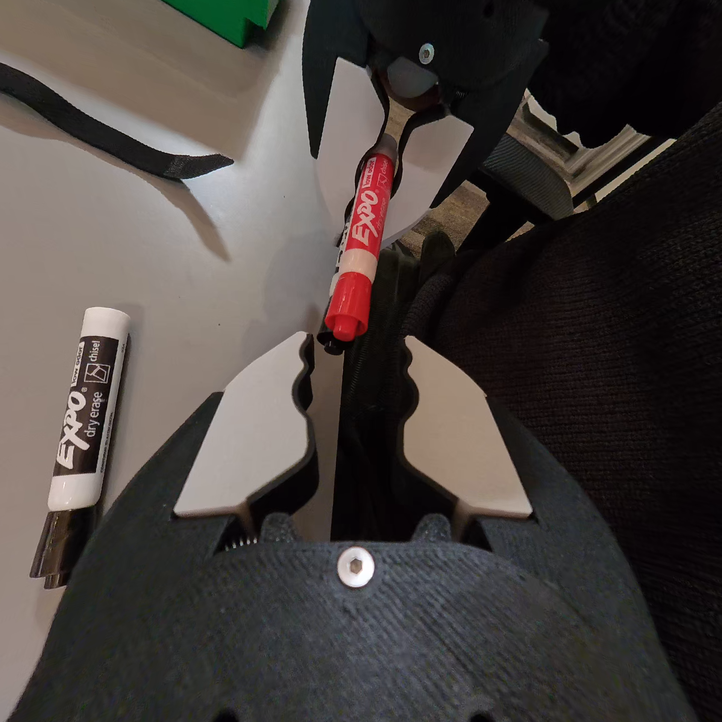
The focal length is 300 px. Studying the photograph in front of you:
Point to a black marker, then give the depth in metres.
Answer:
[88,414], 0.138 metres

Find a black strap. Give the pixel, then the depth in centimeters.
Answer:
(97, 129), 19.5 centimeters

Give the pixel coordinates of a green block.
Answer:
(230,19)

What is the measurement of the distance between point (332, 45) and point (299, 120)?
0.20m

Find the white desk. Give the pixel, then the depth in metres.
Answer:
[176,254], 0.196 metres

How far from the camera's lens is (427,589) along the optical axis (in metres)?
0.05

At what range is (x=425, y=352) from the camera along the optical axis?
0.11 metres

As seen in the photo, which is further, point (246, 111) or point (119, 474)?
point (246, 111)

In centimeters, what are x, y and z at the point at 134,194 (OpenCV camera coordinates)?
(-14.7, -10.8, 19.6)

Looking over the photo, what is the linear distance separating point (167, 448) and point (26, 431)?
0.12 meters

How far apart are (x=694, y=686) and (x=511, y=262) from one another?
262 mm

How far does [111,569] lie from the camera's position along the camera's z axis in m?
0.05

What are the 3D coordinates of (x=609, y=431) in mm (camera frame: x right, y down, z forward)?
(147, 42, 179)

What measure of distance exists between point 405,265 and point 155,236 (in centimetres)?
25.2

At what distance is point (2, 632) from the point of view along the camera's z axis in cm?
11.9

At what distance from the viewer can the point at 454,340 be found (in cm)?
25.0

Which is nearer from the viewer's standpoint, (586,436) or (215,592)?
(215,592)

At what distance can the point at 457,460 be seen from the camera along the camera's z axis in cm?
7.3

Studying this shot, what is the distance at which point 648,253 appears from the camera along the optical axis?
7.17 inches

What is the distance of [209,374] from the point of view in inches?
7.15

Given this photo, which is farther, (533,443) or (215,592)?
(533,443)
